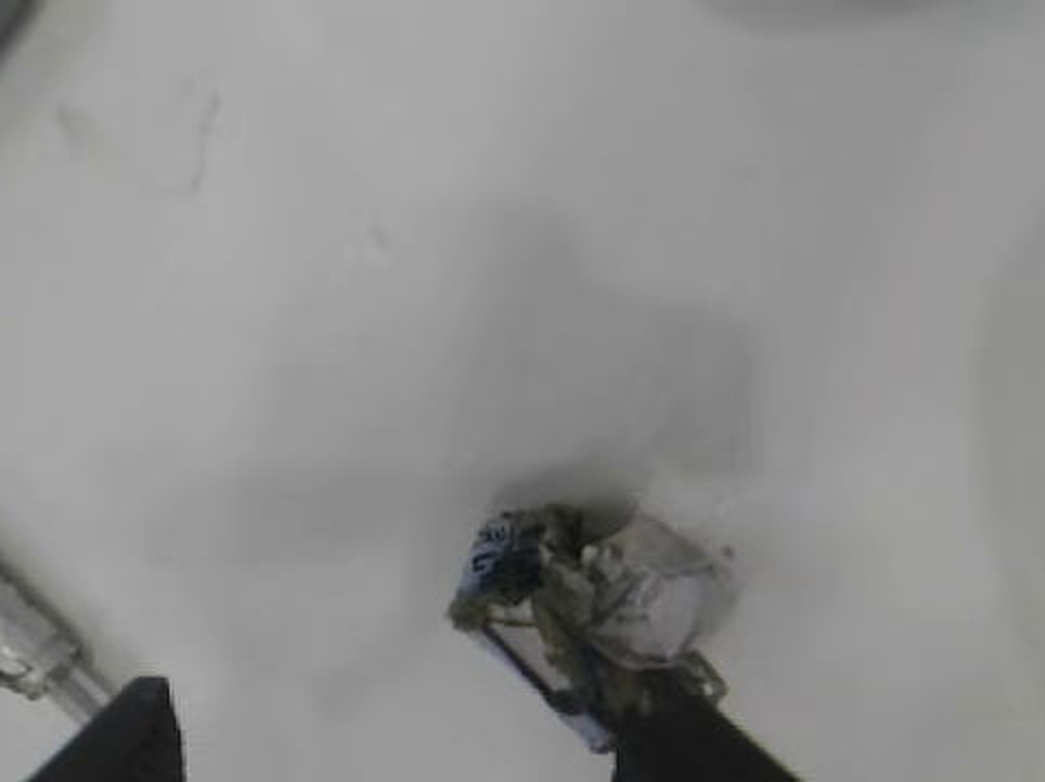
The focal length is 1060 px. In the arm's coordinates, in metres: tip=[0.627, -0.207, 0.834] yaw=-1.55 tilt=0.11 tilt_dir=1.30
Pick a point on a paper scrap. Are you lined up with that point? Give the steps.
Paper scrap: pixel (594, 611)
Spot straight below the gripper: (417, 537)
Offset right in the picture ≈ 0.025 m
Offset up in the picture ≈ -0.001 m
Picture right, in the arm's axes = (cos(yaw), sin(yaw)) = (cos(-1.55), sin(-1.55)) = (0.021, -1.000)
Picture up, in the arm's axes = (-sin(yaw), cos(yaw)) = (1.000, 0.021)
Move = offset right · picture right + offset up · picture up = 0.025 · (0.021, -1.000) + (-0.001) · (1.000, 0.021) = (0.000, -0.025) m
New position = tip + move = (0.627, -0.207) + (0.000, -0.025) = (0.627, -0.232) m
Distance to move = √(0.000² + (-0.025)²) = 0.025 m
Lined up (within 0.02 m)? 0.025 ≥ 0.02, so no
